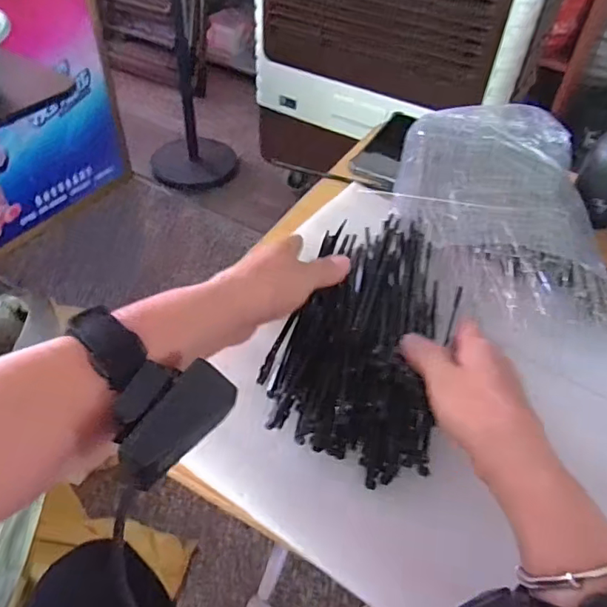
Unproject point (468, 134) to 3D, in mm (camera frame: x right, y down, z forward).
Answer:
(187, -191, 590)

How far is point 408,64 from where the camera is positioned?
129.7 cm

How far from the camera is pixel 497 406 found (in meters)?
0.294

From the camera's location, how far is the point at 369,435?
0.370m

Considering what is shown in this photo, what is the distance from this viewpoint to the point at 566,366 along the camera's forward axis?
0.436 m

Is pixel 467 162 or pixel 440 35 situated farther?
pixel 440 35

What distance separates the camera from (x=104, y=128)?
1.653 m

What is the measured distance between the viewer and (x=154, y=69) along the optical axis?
2231 mm

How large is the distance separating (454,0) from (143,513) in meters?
1.276

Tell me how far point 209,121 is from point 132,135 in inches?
13.70

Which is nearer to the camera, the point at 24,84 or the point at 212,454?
the point at 212,454

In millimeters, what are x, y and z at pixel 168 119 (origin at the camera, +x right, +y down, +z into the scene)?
(-547, -744, 2115)

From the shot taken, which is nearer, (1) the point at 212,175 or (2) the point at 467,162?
(2) the point at 467,162

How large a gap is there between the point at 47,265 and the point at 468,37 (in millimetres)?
1274

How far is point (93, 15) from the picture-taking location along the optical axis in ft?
4.841

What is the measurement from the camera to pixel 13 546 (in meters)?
0.567

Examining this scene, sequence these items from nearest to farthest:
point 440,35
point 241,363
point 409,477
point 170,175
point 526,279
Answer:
point 409,477
point 241,363
point 526,279
point 440,35
point 170,175

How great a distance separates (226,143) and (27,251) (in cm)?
87.6

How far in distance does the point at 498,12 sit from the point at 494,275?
2.974 ft

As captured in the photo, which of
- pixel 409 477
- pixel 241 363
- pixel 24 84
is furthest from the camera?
pixel 24 84

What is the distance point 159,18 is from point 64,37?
92.1cm

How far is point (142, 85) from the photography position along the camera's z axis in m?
2.176

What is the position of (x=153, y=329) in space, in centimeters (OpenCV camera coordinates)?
(-8.6, 1.5, 29.9)
